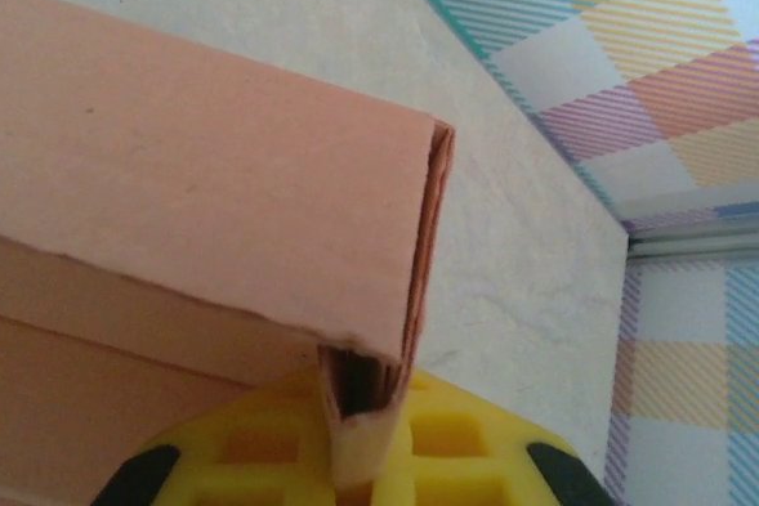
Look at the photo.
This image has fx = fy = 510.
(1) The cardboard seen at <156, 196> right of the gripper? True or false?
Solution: False
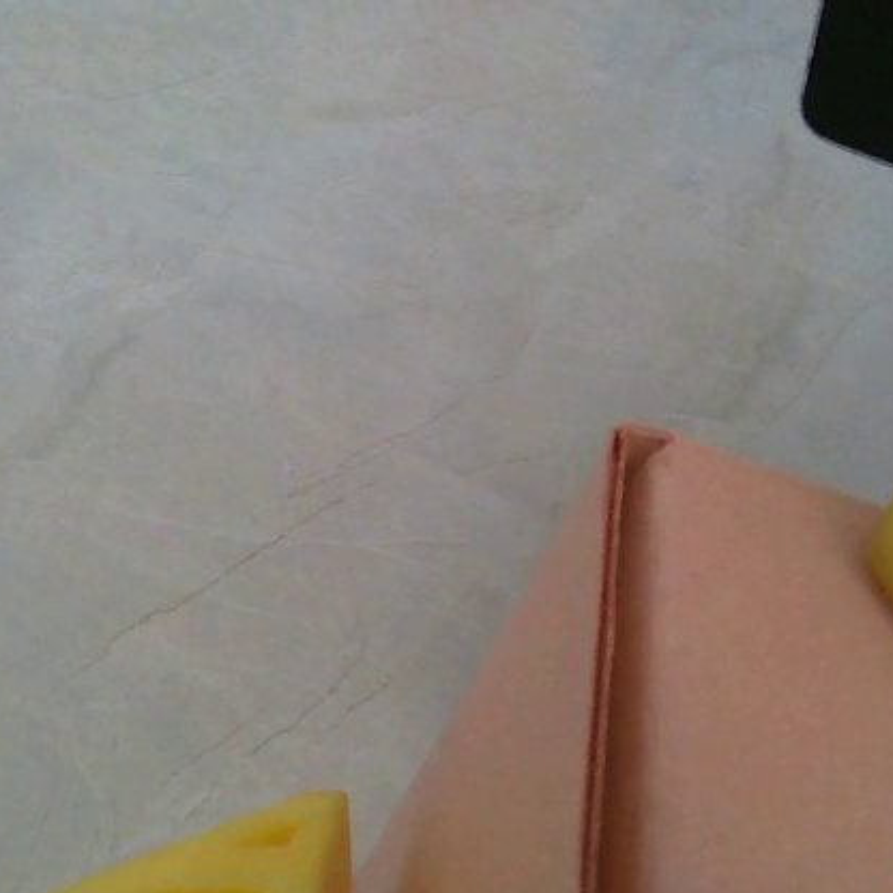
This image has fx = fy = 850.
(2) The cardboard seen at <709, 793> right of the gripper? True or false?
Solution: True
